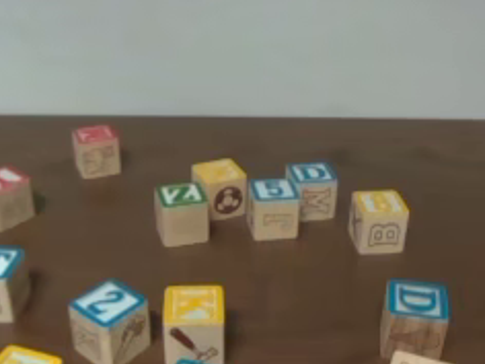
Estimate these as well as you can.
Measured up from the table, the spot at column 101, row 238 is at 0.000 meters.
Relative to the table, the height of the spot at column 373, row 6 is 0.104 meters.
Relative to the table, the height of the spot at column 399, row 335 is 0.018 meters.
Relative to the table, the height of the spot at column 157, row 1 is 0.105 meters.
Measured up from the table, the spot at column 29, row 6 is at 0.099 meters.
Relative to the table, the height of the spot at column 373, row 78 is 0.039 meters.
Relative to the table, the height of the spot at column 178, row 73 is 0.041 meters.
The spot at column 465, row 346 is 0.000 meters above the table.
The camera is 0.249 meters above the table.
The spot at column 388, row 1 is 0.109 meters above the table.
